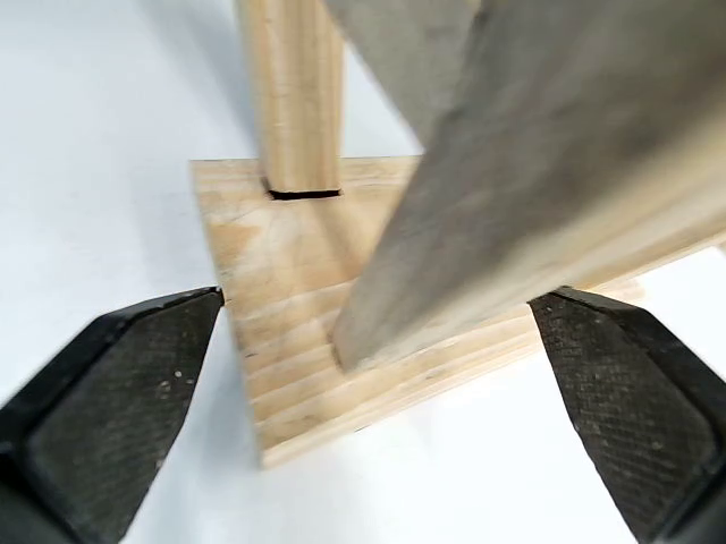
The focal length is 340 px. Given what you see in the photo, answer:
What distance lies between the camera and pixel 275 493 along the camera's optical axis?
0.119 meters

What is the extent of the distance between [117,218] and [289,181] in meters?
0.083

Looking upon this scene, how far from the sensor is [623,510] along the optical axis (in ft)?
0.210

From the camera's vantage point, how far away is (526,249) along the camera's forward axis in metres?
0.065

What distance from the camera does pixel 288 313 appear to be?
0.460 feet

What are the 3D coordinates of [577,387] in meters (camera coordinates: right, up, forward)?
(0.046, -0.023, 0.077)

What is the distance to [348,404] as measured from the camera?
0.131m

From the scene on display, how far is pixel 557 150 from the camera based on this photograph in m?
0.050

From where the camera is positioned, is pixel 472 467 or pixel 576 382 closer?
pixel 576 382

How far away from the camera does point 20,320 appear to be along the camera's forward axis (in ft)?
0.418

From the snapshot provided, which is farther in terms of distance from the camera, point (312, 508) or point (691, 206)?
point (312, 508)

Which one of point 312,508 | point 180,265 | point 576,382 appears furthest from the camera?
point 180,265

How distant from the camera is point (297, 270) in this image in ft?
0.505

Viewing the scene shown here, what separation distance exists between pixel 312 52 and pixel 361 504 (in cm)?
18.8

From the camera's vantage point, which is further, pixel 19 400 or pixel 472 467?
pixel 472 467

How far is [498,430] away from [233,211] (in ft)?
0.535

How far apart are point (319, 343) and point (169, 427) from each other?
0.212 feet

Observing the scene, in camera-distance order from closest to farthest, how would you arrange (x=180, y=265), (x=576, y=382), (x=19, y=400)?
1. (x=19, y=400)
2. (x=576, y=382)
3. (x=180, y=265)

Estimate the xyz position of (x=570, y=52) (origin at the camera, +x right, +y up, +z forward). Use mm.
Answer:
(25, 30, 44)

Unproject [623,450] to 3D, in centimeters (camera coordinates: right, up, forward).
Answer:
(4.7, -3.1, 6.4)

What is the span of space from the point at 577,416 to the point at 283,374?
0.303 ft

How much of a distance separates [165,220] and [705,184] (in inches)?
7.68

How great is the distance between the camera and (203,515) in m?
0.110
